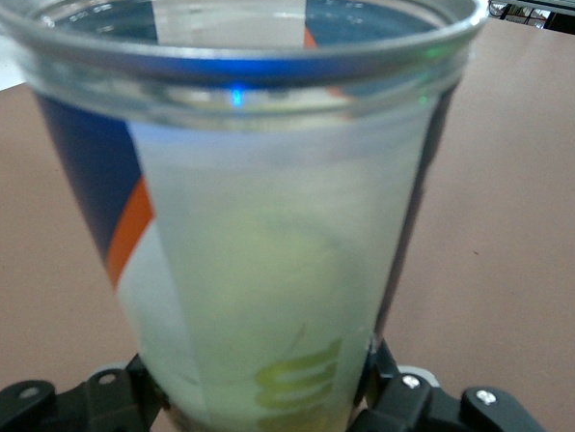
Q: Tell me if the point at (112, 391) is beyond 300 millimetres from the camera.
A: No
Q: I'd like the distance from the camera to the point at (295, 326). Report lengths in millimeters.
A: 92
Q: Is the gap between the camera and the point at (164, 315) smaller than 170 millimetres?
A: Yes
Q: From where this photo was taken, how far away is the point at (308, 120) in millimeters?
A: 66
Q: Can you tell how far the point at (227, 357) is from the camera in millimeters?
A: 95
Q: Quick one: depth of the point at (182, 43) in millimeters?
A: 136
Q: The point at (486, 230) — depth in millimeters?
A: 335
